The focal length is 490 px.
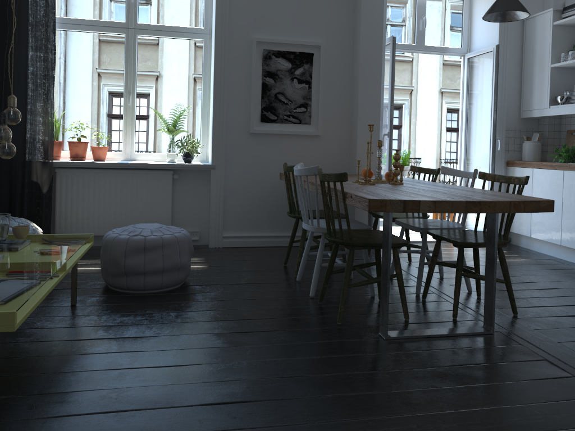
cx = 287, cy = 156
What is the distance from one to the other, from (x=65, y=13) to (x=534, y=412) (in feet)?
15.8

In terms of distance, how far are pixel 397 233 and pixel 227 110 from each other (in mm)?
2370

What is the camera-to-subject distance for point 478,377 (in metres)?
2.09

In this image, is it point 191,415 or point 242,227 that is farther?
point 242,227

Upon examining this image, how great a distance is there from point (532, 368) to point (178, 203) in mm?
3258

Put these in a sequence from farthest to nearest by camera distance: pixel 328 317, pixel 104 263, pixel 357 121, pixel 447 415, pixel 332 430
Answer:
pixel 357 121 > pixel 104 263 > pixel 328 317 > pixel 447 415 > pixel 332 430

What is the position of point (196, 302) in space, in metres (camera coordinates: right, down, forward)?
(-0.55, 0.88, 2.98)

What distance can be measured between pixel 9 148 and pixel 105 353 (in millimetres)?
1017

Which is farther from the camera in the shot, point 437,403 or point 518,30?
point 518,30

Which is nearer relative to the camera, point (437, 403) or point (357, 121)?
point (437, 403)

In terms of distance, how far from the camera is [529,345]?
2.45 metres

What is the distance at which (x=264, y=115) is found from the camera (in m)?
4.66

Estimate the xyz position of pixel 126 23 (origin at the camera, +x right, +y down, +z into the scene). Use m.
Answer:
(-1.58, -1.31, 4.84)

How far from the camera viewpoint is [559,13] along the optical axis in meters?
4.81

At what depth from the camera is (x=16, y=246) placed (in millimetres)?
8017

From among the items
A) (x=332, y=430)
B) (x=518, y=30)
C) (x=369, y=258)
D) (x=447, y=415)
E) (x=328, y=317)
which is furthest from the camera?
(x=518, y=30)

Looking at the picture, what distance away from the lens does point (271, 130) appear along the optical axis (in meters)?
4.65

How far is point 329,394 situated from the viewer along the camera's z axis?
1908 mm

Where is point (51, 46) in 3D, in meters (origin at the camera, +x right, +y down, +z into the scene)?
(-1.98, -0.92, 4.16)

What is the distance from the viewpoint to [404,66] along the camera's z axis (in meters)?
13.9

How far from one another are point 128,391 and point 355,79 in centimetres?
353

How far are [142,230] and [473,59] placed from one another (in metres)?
16.3

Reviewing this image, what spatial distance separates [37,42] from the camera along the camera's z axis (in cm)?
412
